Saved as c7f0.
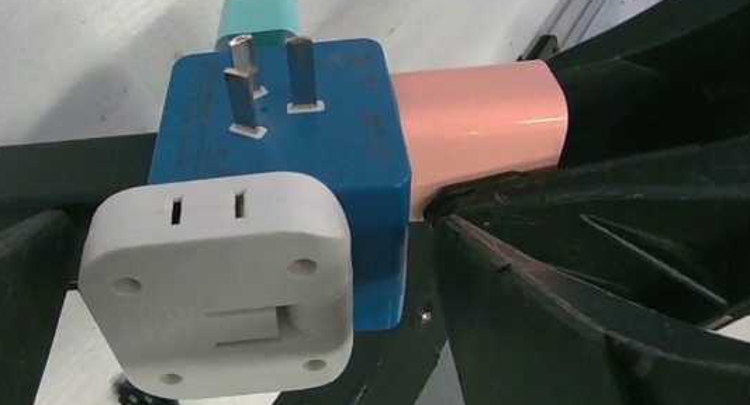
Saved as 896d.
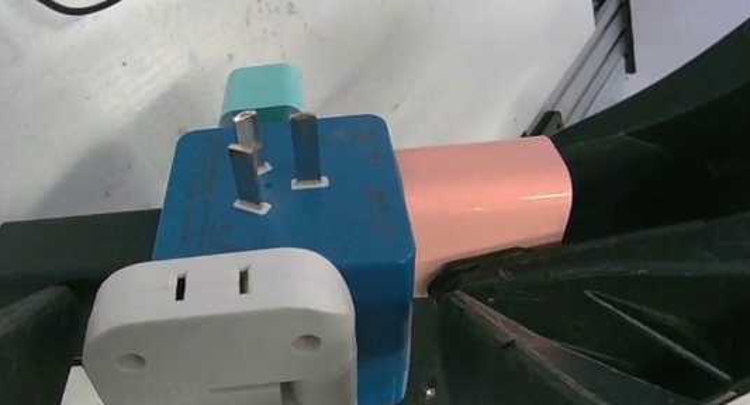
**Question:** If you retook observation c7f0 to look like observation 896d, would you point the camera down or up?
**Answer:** Up

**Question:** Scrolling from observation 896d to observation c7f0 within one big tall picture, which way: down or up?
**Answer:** Down

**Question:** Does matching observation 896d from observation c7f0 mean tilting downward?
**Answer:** No

